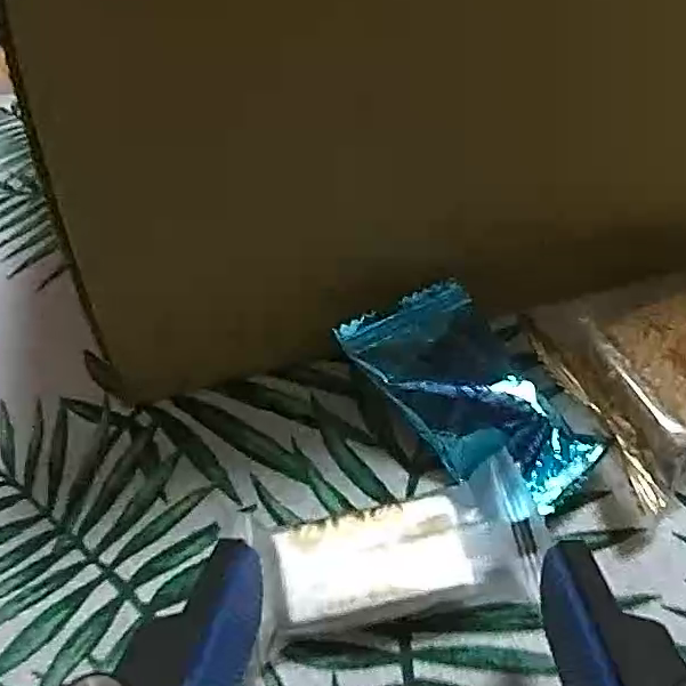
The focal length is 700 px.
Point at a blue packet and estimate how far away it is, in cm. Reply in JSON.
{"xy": [432, 352], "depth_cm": 16.6}
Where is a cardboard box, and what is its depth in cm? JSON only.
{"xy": [324, 63], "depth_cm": 12.2}
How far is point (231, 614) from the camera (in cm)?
10.3
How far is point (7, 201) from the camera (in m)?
0.236
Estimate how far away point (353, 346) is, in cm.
16.4
